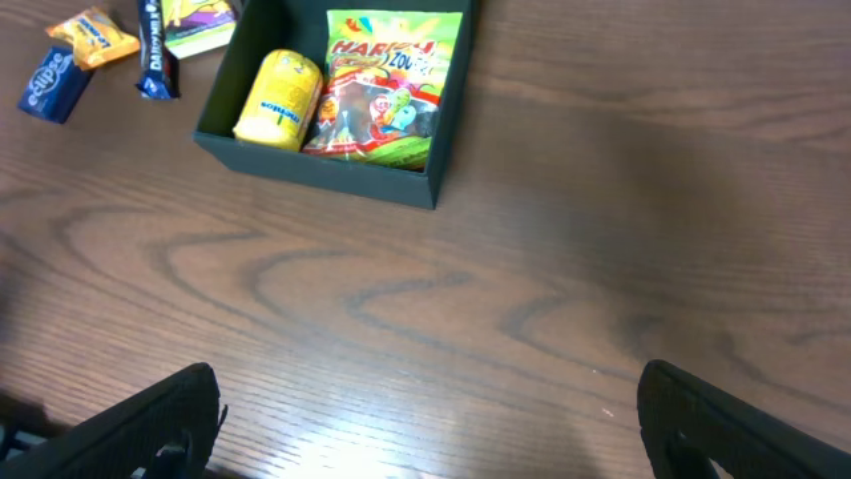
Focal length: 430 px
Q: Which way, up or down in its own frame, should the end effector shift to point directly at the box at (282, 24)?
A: The gripper should go up.
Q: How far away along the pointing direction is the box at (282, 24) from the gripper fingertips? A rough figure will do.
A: Something like 0.41 m.
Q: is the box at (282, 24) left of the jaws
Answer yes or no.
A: Yes.
